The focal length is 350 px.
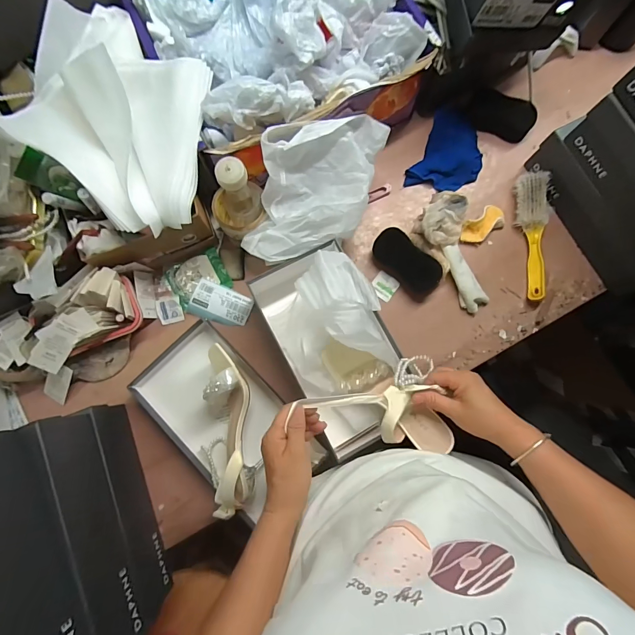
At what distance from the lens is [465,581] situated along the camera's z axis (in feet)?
0.716

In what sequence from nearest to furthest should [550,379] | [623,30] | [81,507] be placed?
[81,507], [623,30], [550,379]

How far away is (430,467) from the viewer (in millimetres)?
379

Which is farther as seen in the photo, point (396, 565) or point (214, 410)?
point (214, 410)

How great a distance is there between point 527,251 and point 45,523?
31.02 inches

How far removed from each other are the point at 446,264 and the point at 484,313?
0.114 metres

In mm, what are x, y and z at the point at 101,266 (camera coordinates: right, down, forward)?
(-331, -79, 535)

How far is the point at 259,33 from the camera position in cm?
55.4

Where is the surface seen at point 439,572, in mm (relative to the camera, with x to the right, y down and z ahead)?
(82, 171, 234)

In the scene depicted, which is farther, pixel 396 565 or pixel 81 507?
pixel 81 507

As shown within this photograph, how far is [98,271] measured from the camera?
0.533 meters

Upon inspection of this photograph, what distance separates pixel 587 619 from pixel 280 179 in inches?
20.90

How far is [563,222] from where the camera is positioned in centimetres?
63.9

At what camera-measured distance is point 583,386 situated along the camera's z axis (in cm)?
104.2

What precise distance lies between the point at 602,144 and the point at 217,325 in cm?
65.5

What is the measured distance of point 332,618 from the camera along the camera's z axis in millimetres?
221

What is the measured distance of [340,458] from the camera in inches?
19.36

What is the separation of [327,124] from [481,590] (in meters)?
0.525

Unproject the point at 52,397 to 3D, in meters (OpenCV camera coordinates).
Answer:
(-0.448, 0.136, 0.590)

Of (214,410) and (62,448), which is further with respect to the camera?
(214,410)

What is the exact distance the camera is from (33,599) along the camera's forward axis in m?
0.331

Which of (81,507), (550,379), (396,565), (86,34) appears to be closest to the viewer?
(396,565)

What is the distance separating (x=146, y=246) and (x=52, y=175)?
0.148m
